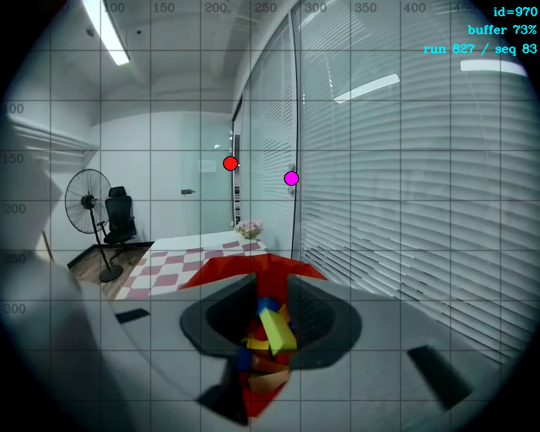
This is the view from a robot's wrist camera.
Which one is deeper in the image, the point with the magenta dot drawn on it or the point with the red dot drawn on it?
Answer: The point with the red dot drawn on it.
